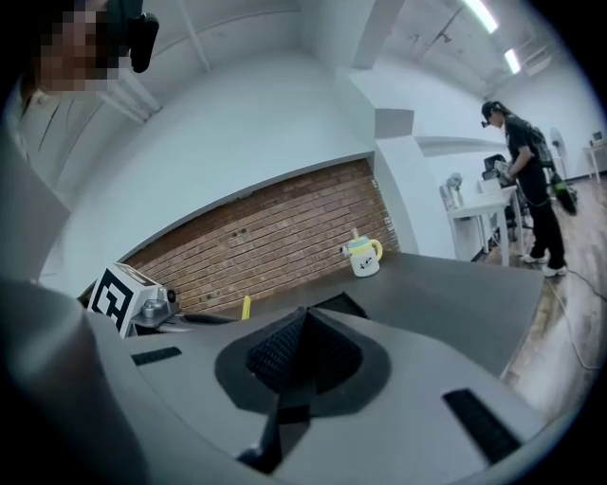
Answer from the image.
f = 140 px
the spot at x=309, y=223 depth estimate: 963 millimeters.
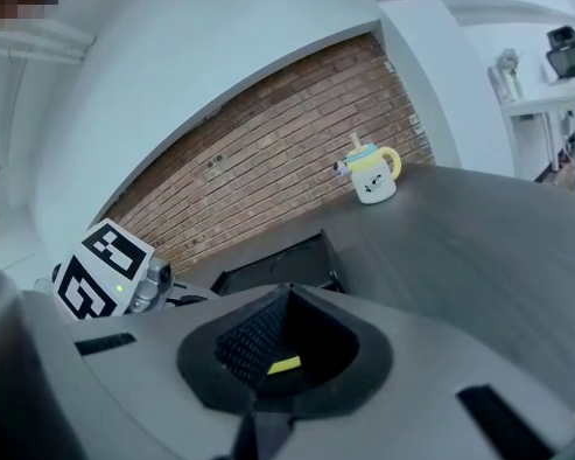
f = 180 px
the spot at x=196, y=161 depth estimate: 885 millimeters.
